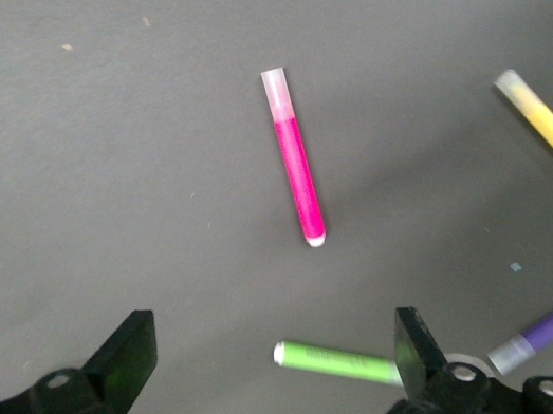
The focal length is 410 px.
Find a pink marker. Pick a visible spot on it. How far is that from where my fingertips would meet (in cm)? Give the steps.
Where the fingertips would meet: at (276, 335), depth ≈ 16.4 cm
Pink marker: at (286, 124), depth ≈ 29.0 cm
Ahead = object depth - fingertip depth = 29.0 - 16.4 = 12.6 cm
Right of the fingertips ≈ -0.1 cm
Down from the fingertips ≈ -10.2 cm
Straight-line distance = √(ahead² + right² + down²) = √(12.6² + (-0.1)² + (-10.2)²) = 16.2 cm
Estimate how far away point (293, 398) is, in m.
0.355
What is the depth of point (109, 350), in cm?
12.1
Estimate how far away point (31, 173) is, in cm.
28.8
